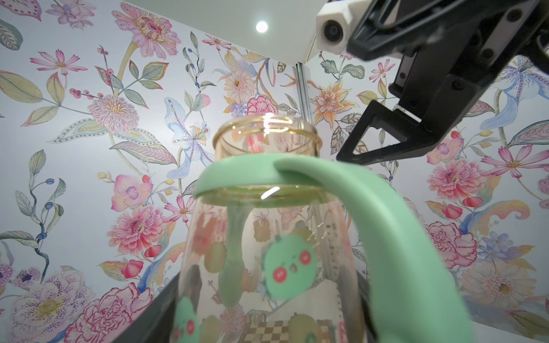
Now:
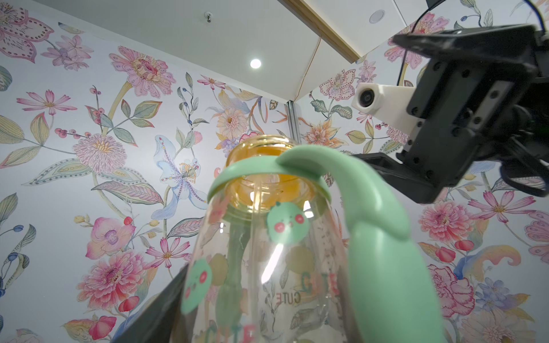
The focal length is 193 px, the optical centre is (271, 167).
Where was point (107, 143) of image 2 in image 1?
[119, 104]
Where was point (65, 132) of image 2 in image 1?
[79, 92]
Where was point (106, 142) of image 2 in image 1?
[118, 103]
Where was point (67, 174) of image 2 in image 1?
[86, 133]
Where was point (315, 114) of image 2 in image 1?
[325, 76]
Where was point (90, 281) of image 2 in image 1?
[117, 230]
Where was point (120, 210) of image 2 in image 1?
[138, 169]
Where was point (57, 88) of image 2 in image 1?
[66, 47]
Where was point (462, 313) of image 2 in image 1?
[463, 265]
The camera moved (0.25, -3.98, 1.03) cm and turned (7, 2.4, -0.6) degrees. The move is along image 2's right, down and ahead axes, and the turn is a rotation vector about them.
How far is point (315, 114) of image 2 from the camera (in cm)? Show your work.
In image 1: (325, 76)
Lens distortion: small
Corrected for the turn = (325, 76) rotated by (-7, -2.4, 0.6) degrees = (315, 105)
Shift in y = 105 − 114 = -9 px, too small to triangulate
Estimated depth ≈ 91.7 cm
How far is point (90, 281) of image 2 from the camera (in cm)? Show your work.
In image 1: (117, 230)
Lens distortion: small, but non-square pixels can throw off triangulation
Estimated depth ≈ 42.2 cm
